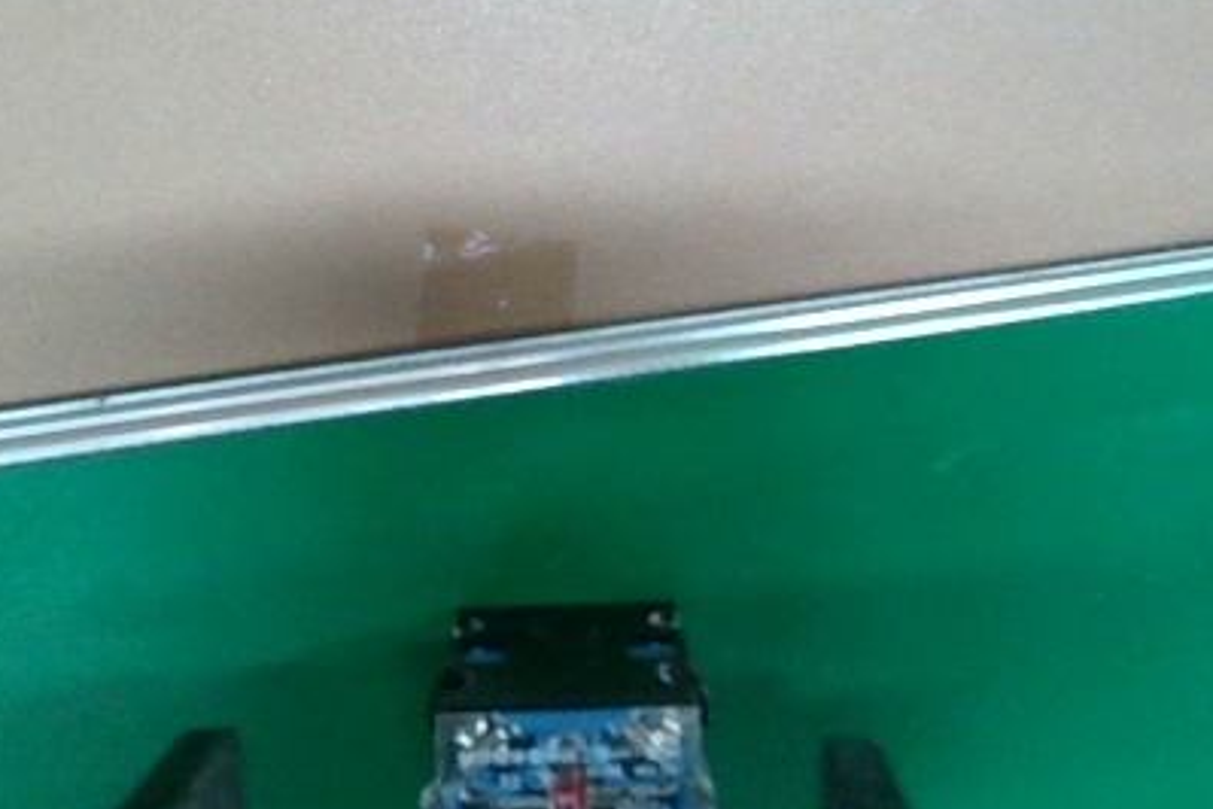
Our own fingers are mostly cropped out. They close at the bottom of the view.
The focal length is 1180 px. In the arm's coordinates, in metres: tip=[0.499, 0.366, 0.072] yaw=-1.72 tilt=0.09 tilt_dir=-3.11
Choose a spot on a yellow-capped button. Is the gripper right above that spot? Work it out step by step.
Yellow-capped button: at (560, 792)
Going straight down, the gripper lands at: (541, 783)
Gap right in the image: about 0.004 m
Gap up in the image: about 0.013 m
Image right, in the arm's axes = (cos(yaw), sin(yaw)) = (cos(-1.72), sin(-1.72)) = (-0.149, -0.989)
Image up, in the arm's axes = (-sin(yaw), cos(yaw)) = (0.989, -0.149)
Move = gap right * image right + gap up * image up = 0.004 * (-0.149, -0.989) + 0.013 * (0.989, -0.149) = (0.012, -0.006) m
New position = tip + move = (0.499, 0.366) + (0.012, -0.006) = (0.511, 0.360) m
Distance to move = sqrt(0.012^2 + (-0.006)^2) = 0.013 m
Lined up (within 0.02 m)? 0.013 < 0.02, so yes
